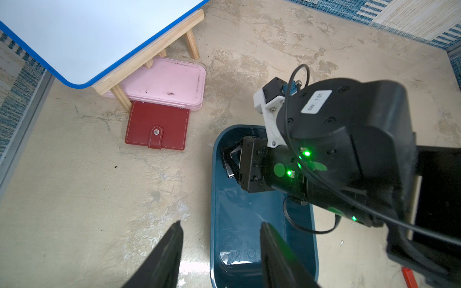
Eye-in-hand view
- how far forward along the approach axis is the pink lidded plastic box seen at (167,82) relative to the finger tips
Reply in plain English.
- 25.7 centimeters from the fingertips.
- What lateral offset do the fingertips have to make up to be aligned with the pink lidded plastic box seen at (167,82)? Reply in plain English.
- Close to 10.6 centimeters left.
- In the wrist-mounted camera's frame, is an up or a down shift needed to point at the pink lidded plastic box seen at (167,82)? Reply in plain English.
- In the picture, up.
